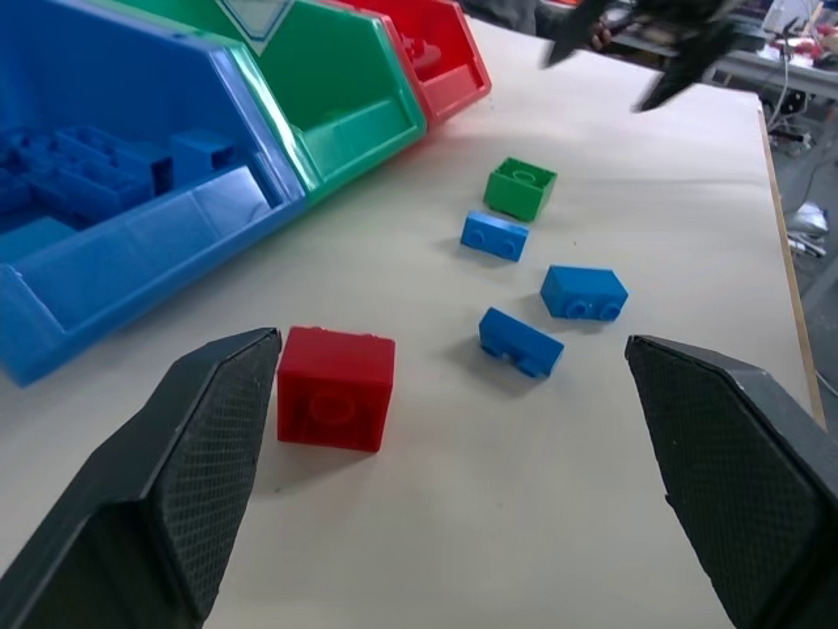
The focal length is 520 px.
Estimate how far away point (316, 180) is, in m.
0.220
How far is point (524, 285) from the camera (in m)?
0.241
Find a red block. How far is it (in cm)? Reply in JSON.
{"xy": [334, 388], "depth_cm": 14.0}
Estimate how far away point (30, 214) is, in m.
0.211
